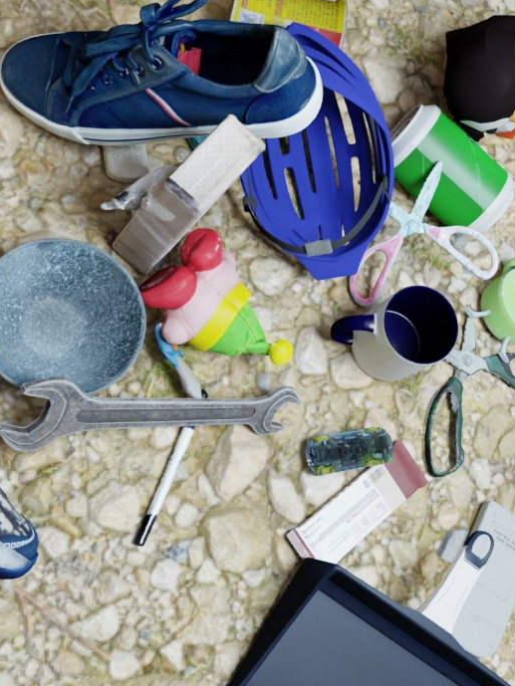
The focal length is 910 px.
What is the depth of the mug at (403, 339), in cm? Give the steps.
Edge pixels: (353, 358), (454, 308)
Actual size across the line of sight ≈ 11.2 cm
Size in pixels = √((454 - 353)² + (358 - 308)²) = 113 px
Distance = focal length · actual size / size in pixels = 910 · 11.2 / 113 = 90.2 cm
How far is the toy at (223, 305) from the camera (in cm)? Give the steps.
Edge pixels: (194, 228), (284, 365)
Actual size across the line of sight ≈ 14.9 cm
Size in pixels = √((284 - 194)² + (365 - 228)²) = 164 px
Distance = focal length · actual size / size in pixels = 910 · 14.9 / 164 = 82.7 cm
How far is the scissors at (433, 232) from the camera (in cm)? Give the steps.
Edge pixels: (354, 301), (473, 228)
Actual size across the line of sight ≈ 14.5 cm
Size in pixels = √((473 - 354)² + (301 - 228)²) = 140 px
Distance = focal length · actual size / size in pixels = 910 · 14.5 / 140 = 94.2 cm
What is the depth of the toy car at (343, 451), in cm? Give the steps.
Edge pixels: (304, 458), (392, 442)
Actual size across the line of sight ≈ 8.8 cm
Size in pixels = √((392 - 304)² + (458 - 442)²) = 89 px
Distance = focal length · actual size / size in pixels = 910 · 8.8 / 89 = 90.0 cm
